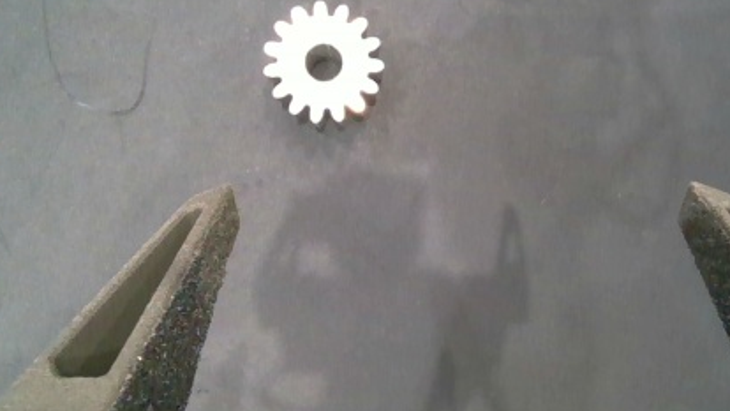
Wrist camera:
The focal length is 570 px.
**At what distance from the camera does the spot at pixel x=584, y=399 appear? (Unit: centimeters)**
around 27.7 centimeters

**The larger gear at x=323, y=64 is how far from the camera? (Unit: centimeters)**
around 26.2 centimeters

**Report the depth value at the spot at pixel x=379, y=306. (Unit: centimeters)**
around 27.5 centimeters

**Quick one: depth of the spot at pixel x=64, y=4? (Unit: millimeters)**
around 271 millimeters

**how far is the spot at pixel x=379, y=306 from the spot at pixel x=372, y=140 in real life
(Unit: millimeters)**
around 79 millimeters

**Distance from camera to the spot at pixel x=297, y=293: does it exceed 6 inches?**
yep

